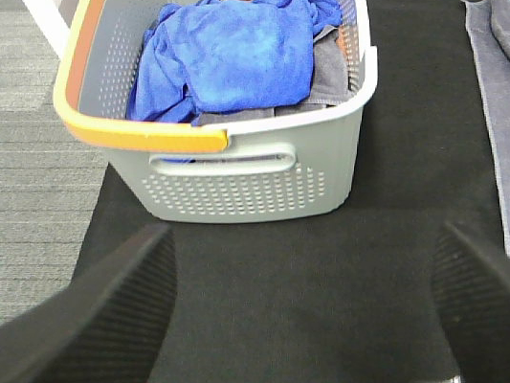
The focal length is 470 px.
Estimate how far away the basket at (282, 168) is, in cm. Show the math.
Physical span ≈ 26.3 cm
Opposite edges: (58, 73), (376, 73)
Apparent span = 376 - 58 = 318 px
Depth = focal length · physical span / apparent span = 470 · 26.3 / 318 = 38.9 cm
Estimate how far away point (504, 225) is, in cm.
49.9
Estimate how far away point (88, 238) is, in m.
0.51
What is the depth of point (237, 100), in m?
0.52
